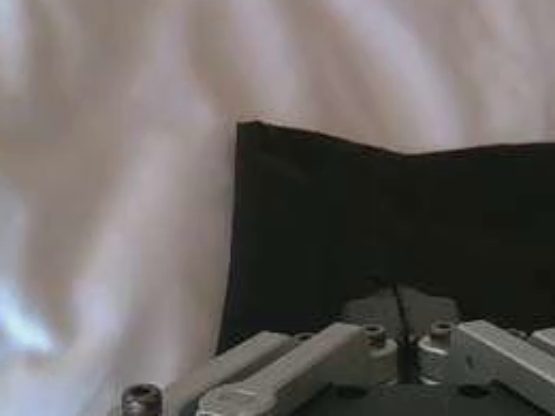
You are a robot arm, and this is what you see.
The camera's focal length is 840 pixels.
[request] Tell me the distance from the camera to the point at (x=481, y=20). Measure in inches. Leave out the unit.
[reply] 16.0
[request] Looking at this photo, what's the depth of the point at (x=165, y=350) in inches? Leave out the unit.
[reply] 9.3
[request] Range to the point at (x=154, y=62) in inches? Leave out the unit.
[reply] 12.2
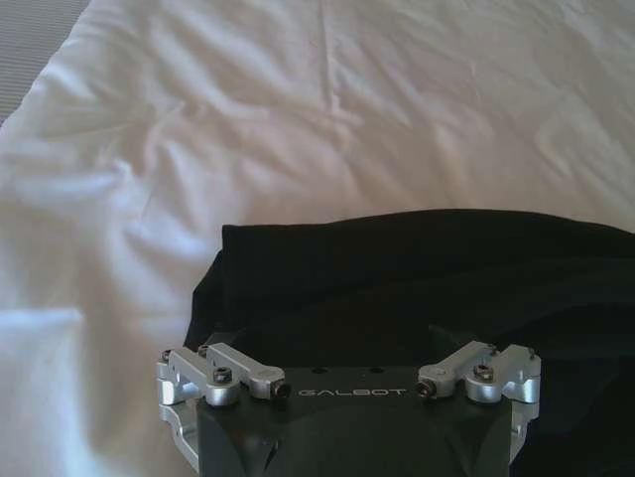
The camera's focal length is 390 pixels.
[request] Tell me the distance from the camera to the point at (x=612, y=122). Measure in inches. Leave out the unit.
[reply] 17.7
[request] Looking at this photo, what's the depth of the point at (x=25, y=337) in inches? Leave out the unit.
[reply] 8.6
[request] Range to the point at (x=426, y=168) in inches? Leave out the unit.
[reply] 13.2
